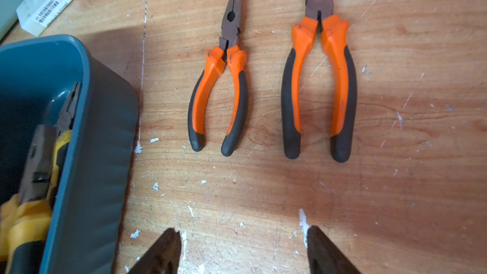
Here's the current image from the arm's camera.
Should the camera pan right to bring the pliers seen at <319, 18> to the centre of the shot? yes
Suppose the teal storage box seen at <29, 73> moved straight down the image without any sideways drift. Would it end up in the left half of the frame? yes
